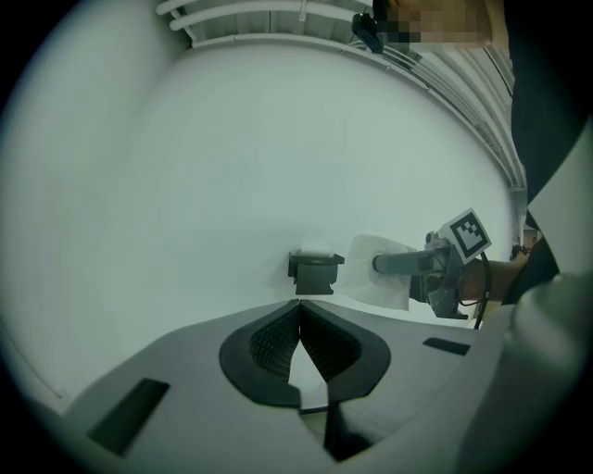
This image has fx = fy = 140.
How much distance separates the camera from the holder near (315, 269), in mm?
442 millimetres
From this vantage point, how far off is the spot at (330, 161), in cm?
54.5 centimetres
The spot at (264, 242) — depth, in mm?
507 millimetres
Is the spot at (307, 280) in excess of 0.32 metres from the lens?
yes
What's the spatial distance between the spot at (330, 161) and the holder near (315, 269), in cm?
44.7 centimetres
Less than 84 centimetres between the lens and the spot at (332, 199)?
yes
